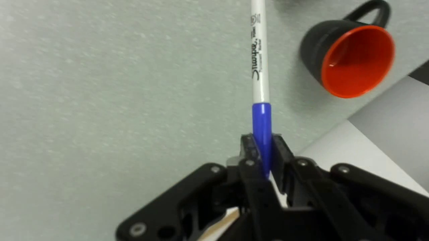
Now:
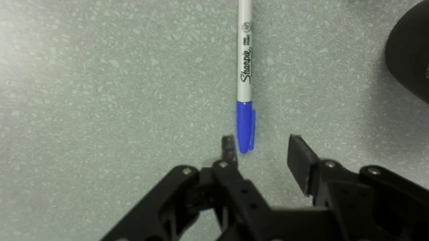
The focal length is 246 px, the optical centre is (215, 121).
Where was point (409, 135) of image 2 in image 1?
[312, 98]
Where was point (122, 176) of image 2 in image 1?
[134, 115]
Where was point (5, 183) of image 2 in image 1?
[48, 115]
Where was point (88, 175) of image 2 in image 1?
[110, 112]
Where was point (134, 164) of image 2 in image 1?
[144, 106]
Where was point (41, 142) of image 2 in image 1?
[81, 86]
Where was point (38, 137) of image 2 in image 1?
[81, 82]
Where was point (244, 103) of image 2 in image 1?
moved
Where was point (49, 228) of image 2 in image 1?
[73, 152]
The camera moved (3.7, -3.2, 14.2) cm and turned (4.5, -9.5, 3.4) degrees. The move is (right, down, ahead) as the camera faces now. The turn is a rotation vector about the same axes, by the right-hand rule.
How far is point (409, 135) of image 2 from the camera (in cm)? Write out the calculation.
Same point in image 1: (312, 98)
Lens distortion: small
With the camera's turn undone = (312, 98) rotated by (-4.5, 9.5, -3.4) degrees = (361, 109)
Disparity in x = 361 - 409 = -48 px
Pixels from centre = 361 - 215 = 146 px
Depth = (focal length × move right - pixels from centre × move ahead) / disparity = (246 × 3.7 - 146 × 14.2) / (-48) = (910.2 - 2073.2) / (-48) = -1163 / (-48) = 24.2 cm
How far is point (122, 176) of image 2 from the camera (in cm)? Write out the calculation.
Same point in image 1: (134, 115)
Lens distortion: small
With the camera's turn undone = (134, 115) rotated by (-4.5, 9.5, -3.4) degrees = (177, 138)
Disparity in x = 177 - 122 = 55 px
Pixels from centre = 177 - 215 = -38 px
Depth = (focal length × move right - pixels from centre × move ahead) / disparity = (246 × 3.7 - (-38) × 14.2) / 55 = (910.2 - (-539.6)) / 55 = 1449.8 / 55 = 26.4 cm
